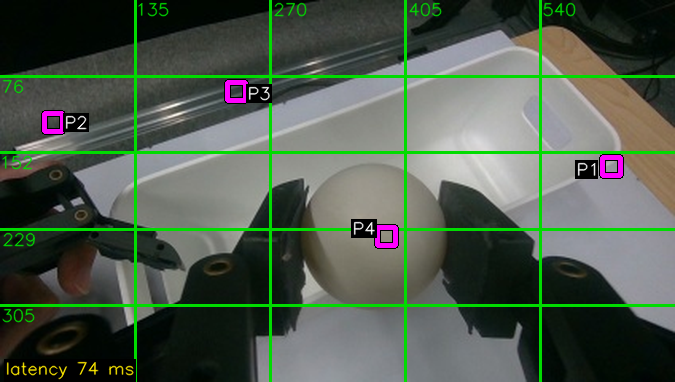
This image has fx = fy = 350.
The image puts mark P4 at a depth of 3 in.
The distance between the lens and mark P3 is 46 in.
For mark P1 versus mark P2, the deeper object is mark P2.
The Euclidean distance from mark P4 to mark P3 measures 47 in.
